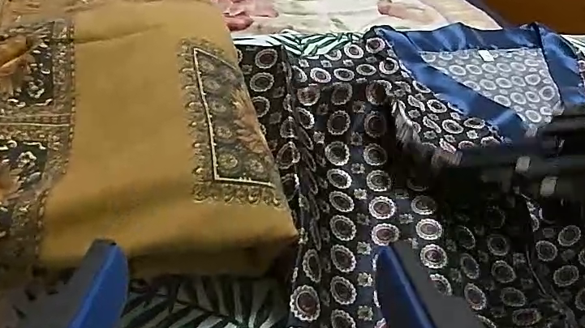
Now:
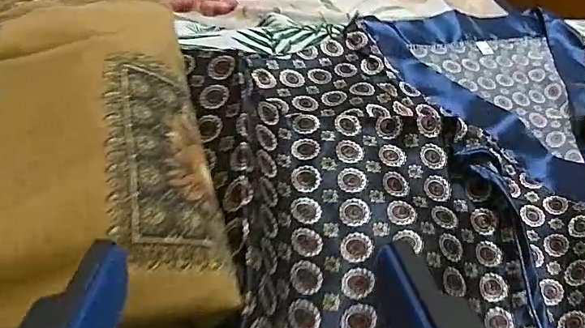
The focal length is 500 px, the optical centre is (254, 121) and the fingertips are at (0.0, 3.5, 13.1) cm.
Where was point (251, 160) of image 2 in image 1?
[296, 132]
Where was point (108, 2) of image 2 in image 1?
[168, 1]
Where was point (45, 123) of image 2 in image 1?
[125, 94]
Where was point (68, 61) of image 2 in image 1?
[142, 46]
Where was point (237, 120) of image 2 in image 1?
[283, 99]
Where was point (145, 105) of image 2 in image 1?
[214, 80]
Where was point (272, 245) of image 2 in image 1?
[315, 199]
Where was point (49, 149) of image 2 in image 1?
[132, 113]
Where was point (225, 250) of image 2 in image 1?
[283, 194]
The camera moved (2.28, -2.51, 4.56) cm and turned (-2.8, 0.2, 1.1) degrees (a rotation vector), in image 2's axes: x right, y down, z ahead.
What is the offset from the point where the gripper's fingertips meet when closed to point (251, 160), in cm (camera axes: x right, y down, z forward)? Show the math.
Match in image 1: (296, 132)
Lens distortion: small
Without the rotation = (296, 132) rotated by (2.8, -0.2, -1.1) degrees = (294, 107)
Parallax in y = 107 - 160 = -53 px
Pixels from centre = 107 - 121 = -14 px
Depth = (focal length × move down - pixels from centre × move ahead) / parallax = (500 × (-2.51) - (-14) × 4.56) / (-53) = (-1255 - (-63.84)) / (-53) = -1191.16 / (-53) = 22.5 cm
Right of the camera = (x - centre x) × depth / focal length = (251 - 254) × 22.5 / 500 = -0.1 cm
Down from the camera = (y - centre y) × depth / focal length = (160 - 121) × 22.5 / 500 = 1.8 cm
Offset = (right, down, depth) - fingertips = (-0.1, 1.8, 22.5) - (0.0, 3.5, 13.1) = (-0.1, -1.7, 9.4) cm
Would the fingertips close on that exact spot? no
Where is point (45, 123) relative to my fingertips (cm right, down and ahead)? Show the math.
Match in image 1: (125, 94)
Lens distortion: too large to triangulate
Estimated depth ≈ 19.1 cm
Right of the camera ≈ -8.6 cm
Down from the camera ≈ 0.1 cm
Offset = (right, down, depth) - fingertips = (-8.6, 0.1, 19.1) - (0.0, 3.5, 13.1) = (-8.6, -3.4, 6.0) cm
Would the fingertips close on that exact spot? no
